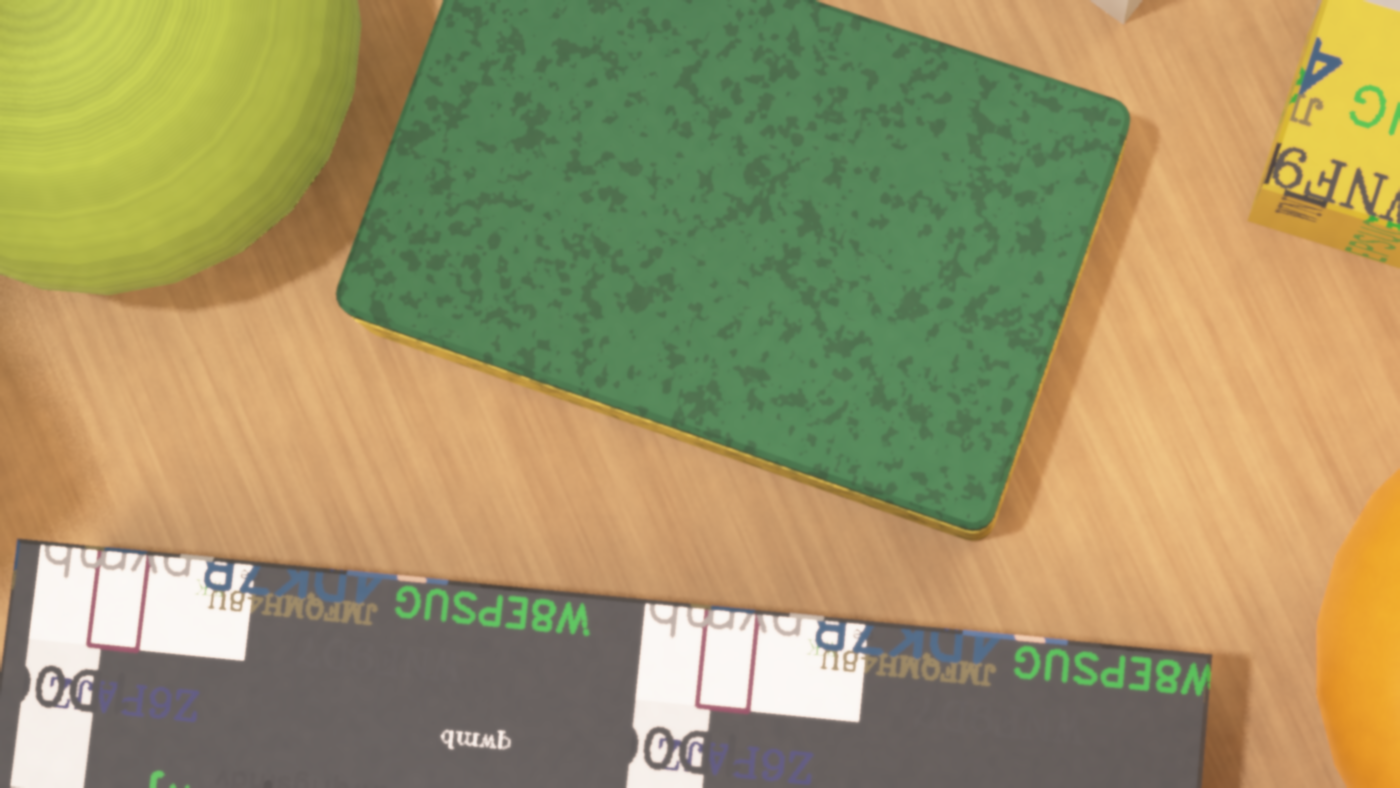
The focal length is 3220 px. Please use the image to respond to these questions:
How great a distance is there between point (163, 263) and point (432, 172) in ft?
0.15

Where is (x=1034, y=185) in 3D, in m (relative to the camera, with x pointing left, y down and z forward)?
(-0.053, -0.033, 0.512)

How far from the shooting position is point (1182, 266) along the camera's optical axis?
53.5cm

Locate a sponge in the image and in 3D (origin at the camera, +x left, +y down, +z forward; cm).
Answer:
(745, 233), at (-0.7, -2.6, 51.5)

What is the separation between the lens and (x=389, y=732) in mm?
497

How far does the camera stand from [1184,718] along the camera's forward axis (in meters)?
0.49

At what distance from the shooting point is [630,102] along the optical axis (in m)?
0.52

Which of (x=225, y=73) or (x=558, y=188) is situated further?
(x=558, y=188)

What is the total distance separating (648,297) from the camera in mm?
515

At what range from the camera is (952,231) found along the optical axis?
1.680 feet

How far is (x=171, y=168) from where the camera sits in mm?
486

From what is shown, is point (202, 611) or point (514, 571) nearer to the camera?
point (202, 611)

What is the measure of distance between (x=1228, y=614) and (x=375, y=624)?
139 millimetres

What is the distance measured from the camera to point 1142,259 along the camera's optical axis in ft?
1.76

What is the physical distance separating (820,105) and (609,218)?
3.8cm

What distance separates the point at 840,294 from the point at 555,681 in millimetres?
76

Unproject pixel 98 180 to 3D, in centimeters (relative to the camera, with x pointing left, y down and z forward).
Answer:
(9.0, -3.2, 48.4)
